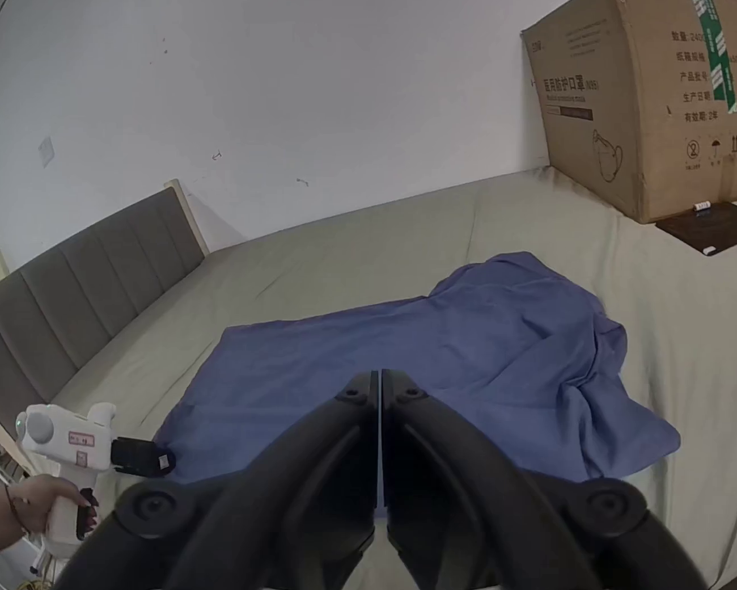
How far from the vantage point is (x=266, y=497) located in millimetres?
55

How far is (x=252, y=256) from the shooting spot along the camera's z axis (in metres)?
1.09

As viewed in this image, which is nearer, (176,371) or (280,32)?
(176,371)

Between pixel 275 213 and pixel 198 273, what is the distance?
399mm

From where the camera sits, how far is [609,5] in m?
0.30

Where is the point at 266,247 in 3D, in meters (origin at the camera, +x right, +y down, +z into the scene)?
(-0.381, -0.170, 1.146)

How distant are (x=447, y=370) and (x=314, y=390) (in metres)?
0.18

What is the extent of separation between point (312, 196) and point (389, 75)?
1.780ft

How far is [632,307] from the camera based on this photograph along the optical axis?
13.67 inches

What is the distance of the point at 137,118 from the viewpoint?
1.09 m

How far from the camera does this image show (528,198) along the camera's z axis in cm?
77.8

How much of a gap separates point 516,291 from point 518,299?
18mm

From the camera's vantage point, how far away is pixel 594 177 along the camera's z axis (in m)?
0.66

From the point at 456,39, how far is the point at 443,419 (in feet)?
3.84

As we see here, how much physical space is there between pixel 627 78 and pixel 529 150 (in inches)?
24.92

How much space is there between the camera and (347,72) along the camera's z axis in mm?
929

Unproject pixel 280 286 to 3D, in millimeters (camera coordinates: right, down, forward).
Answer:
(-218, -17, 784)

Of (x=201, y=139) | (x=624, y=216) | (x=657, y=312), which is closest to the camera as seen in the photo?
(x=657, y=312)

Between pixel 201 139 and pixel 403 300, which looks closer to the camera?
pixel 403 300

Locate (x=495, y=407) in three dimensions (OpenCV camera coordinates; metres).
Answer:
(0.131, 0.122, 0.313)

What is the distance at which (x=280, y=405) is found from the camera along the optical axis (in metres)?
0.43

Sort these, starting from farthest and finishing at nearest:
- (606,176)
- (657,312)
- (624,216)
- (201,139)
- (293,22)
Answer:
1. (201,139)
2. (293,22)
3. (606,176)
4. (624,216)
5. (657,312)

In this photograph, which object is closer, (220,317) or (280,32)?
(220,317)
